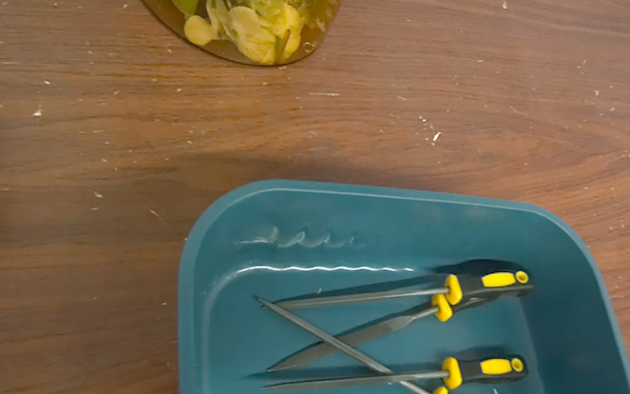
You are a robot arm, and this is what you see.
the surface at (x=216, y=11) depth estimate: 32 centimeters
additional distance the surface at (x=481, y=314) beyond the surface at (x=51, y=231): 6 centimeters
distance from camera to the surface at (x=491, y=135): 41 centimeters
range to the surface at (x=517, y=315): 32 centimeters
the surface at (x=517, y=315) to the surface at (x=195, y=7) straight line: 28 centimeters
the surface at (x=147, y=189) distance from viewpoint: 28 centimeters
